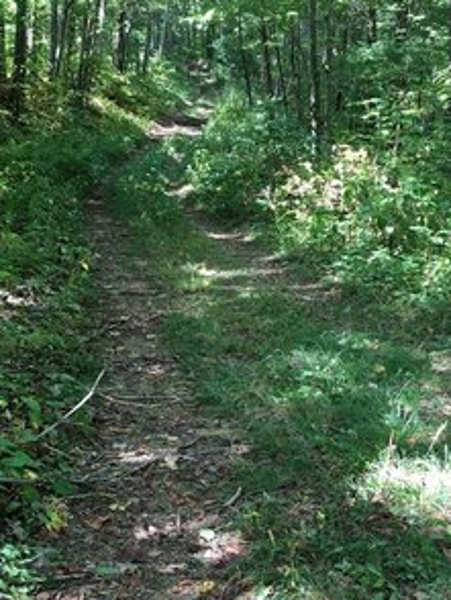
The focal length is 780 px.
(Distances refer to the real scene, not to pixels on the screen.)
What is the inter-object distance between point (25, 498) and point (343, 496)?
1.86 m

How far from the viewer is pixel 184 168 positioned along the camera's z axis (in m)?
19.4

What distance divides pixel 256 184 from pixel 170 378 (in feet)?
26.9

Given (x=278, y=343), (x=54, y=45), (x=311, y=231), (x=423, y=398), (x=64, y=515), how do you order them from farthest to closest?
(x=54, y=45), (x=311, y=231), (x=278, y=343), (x=423, y=398), (x=64, y=515)

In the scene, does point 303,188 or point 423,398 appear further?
point 303,188

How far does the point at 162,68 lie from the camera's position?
40.8m

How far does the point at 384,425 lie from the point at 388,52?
28.8 feet

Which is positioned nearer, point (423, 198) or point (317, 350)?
point (317, 350)

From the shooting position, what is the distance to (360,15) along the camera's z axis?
22.2 metres

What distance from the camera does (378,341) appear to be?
7510 mm

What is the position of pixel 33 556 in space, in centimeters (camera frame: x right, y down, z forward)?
(-101, 135, 406)

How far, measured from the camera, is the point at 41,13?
1008 inches

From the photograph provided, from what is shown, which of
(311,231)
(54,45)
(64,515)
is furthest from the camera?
(54,45)

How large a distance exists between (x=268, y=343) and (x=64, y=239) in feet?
14.3

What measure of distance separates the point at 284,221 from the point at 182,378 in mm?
5994

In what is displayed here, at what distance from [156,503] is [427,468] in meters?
1.72

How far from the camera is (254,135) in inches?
623

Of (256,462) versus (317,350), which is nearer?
(256,462)

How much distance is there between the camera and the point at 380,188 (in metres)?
10.4

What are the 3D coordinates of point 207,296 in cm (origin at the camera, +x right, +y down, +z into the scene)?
(-21, -2, 918)

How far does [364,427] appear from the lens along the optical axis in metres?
5.42

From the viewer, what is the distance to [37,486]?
183 inches

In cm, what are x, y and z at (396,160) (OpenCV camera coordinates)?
(227, -183, 1052)
